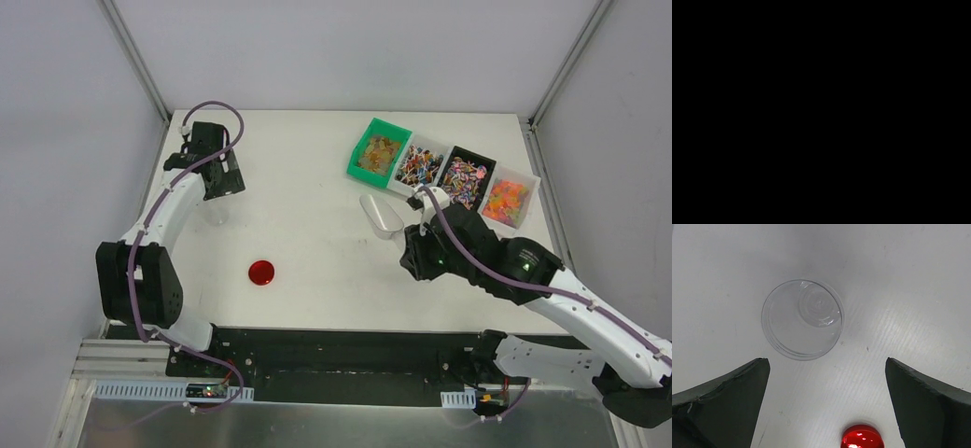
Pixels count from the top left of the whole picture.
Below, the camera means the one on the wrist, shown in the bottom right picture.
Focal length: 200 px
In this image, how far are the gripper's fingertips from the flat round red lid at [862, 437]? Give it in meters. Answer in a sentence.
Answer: It measures 0.201 m.
